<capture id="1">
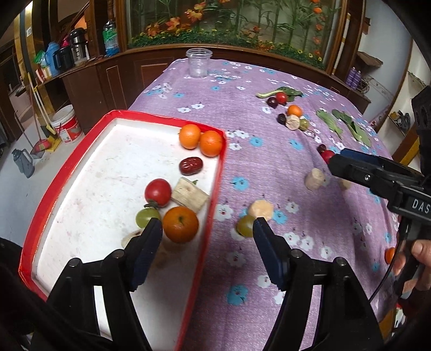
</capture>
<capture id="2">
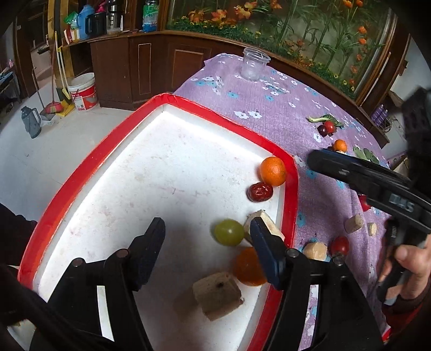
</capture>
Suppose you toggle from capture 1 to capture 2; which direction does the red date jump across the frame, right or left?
Right
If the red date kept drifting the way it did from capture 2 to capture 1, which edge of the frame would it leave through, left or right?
Left
